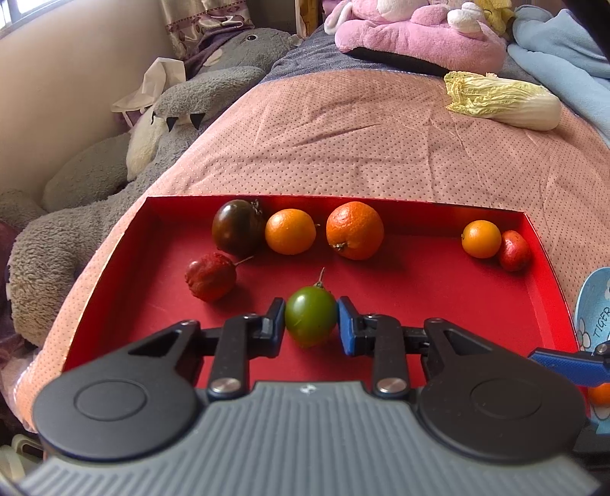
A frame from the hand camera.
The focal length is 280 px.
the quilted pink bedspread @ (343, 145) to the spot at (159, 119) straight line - 625 mm.
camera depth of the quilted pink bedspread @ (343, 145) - 301 mm.
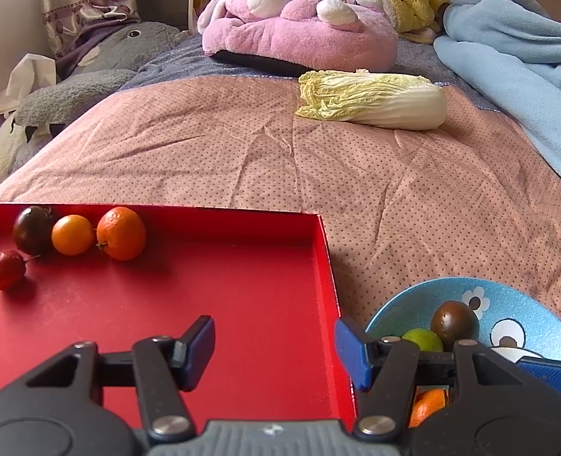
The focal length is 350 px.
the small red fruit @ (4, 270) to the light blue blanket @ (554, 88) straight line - 749 mm.
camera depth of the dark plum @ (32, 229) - 232 mm.
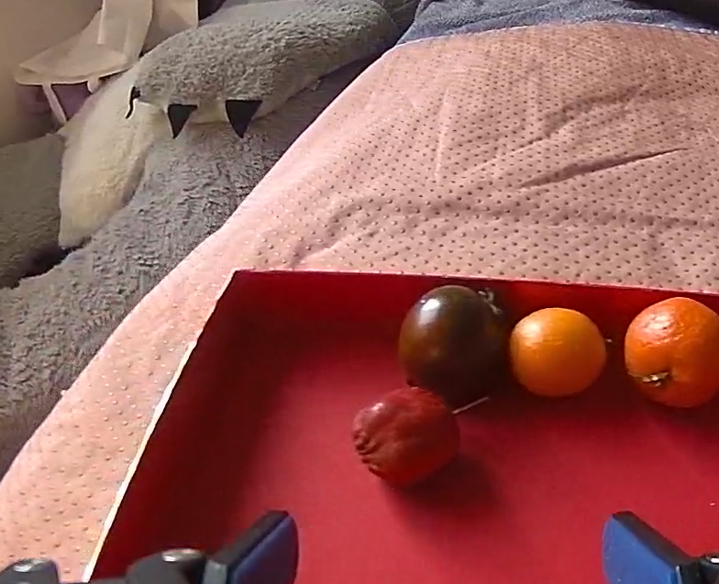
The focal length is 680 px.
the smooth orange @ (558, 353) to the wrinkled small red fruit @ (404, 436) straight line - 65 mm.
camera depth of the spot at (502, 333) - 241 mm.
